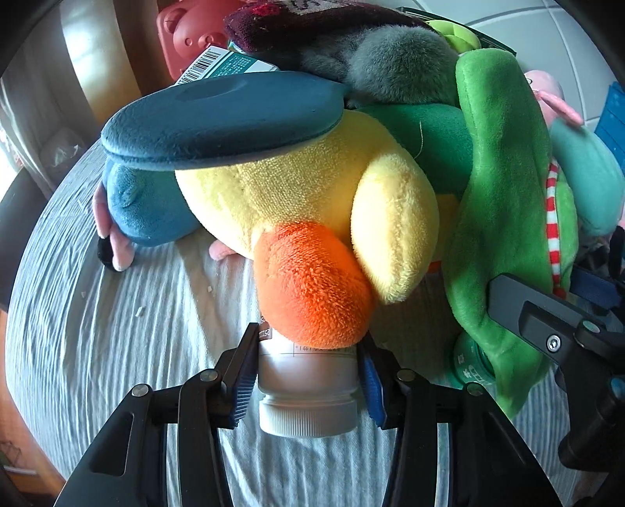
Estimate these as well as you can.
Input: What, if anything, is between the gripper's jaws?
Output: A white bottle with a ribbed cap is between the jaws.
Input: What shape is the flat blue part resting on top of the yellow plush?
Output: A flat, rounded disc
Input: Can you tell how far the yellow plush at (312, 203) is from the camera?
Output: ~65 mm
Input: what's the real distance the surface at (356, 229) to the surface at (367, 309)
Output: ~22 mm
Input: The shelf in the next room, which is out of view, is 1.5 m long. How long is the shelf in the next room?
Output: 1.5 m
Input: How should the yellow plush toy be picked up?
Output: Gently, by its soft body
Input: So is the surface at (220, 403) further from the camera than 40 mm, would you say?
Output: Yes
